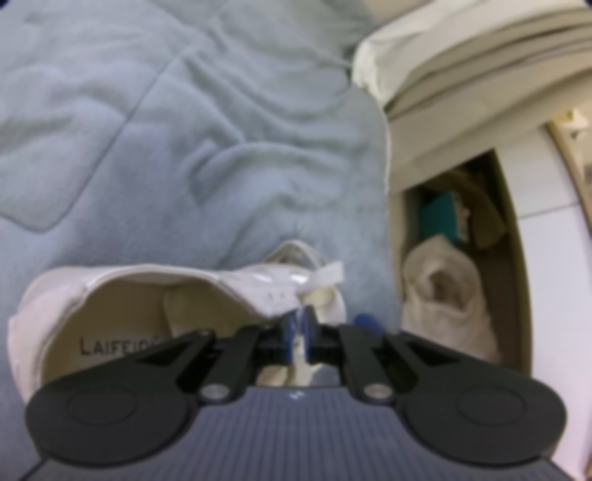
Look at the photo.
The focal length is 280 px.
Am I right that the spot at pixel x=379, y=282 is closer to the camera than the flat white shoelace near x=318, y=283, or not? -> nope
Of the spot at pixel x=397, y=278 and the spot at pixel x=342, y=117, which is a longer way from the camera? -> the spot at pixel x=397, y=278
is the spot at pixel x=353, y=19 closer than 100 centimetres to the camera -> yep
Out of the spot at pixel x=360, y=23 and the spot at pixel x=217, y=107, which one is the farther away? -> the spot at pixel x=360, y=23
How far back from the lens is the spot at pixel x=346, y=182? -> 37 centimetres
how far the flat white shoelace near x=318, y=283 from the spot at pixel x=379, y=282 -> 21 centimetres
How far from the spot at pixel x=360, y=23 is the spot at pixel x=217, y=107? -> 47 centimetres
